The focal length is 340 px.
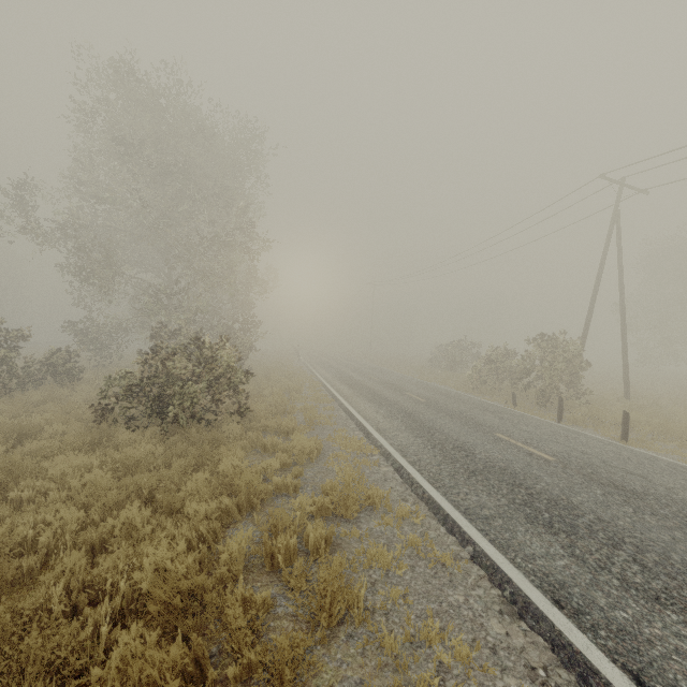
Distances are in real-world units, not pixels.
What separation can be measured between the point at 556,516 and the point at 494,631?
277 centimetres

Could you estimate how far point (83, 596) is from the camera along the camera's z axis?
3.75 m

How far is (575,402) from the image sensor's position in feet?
53.8

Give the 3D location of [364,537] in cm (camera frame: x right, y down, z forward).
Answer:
(32, 297, 527)

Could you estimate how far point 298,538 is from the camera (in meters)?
5.18

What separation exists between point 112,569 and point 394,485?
16.2 feet

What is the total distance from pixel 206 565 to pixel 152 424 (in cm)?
707

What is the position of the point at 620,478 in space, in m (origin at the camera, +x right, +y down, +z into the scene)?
(5.92, 2.87, 7.33)

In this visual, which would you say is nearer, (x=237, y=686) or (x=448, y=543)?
(x=237, y=686)

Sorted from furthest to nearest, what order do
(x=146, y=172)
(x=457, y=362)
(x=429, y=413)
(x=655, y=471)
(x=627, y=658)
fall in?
(x=457, y=362)
(x=146, y=172)
(x=429, y=413)
(x=655, y=471)
(x=627, y=658)

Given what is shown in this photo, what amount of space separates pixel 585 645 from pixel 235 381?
9714 mm

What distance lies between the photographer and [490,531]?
17.2ft

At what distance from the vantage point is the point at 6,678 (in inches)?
111

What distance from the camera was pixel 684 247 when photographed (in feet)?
109

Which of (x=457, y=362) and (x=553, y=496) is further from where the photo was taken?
(x=457, y=362)

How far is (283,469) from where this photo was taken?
25.5ft

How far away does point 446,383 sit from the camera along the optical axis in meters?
23.8

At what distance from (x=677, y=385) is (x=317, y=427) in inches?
1215

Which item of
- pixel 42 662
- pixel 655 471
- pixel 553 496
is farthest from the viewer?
pixel 655 471

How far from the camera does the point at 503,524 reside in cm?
543

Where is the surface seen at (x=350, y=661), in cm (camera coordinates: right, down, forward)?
(7, 301, 324)

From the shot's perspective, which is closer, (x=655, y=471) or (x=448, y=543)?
(x=448, y=543)

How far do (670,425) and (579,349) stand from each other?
5185 mm
